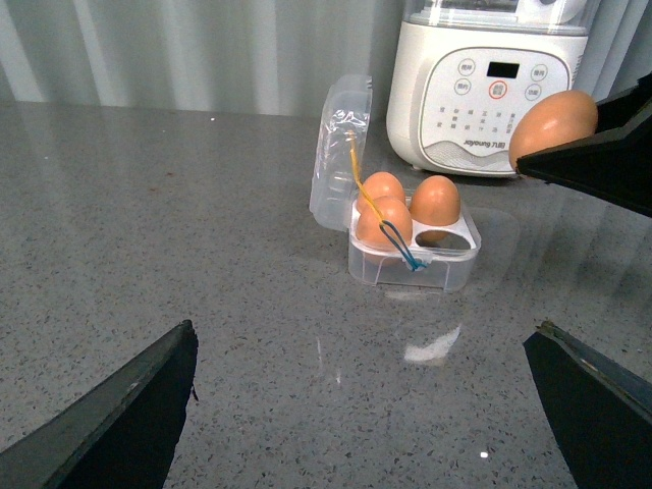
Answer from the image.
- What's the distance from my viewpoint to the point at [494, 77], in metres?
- 0.423 metres
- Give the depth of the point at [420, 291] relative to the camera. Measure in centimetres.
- 31.2 centimetres
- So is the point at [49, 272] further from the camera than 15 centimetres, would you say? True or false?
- true
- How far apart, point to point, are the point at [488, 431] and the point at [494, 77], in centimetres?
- 35.8 centimetres
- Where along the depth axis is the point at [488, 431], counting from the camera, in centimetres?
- 21.5 centimetres
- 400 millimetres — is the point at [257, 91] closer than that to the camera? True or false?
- false
